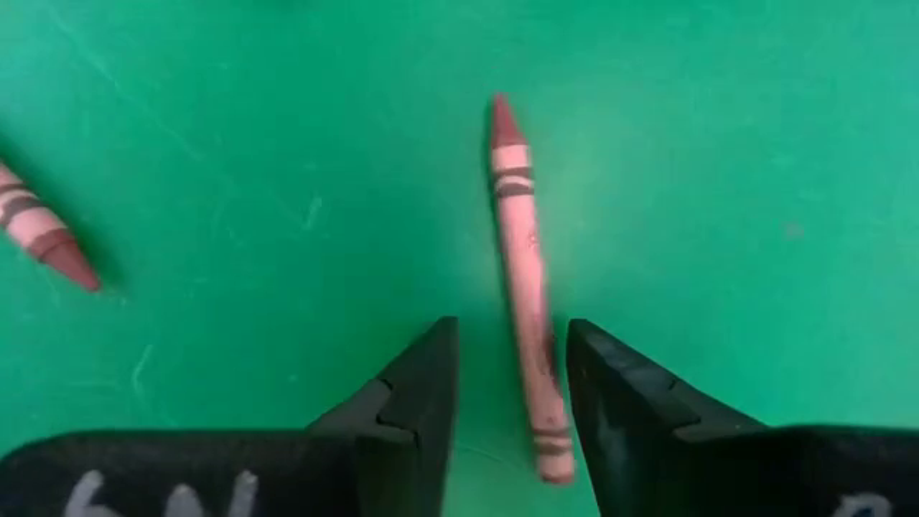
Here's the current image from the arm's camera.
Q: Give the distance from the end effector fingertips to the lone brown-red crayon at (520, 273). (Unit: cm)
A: 1.6 centimeters.
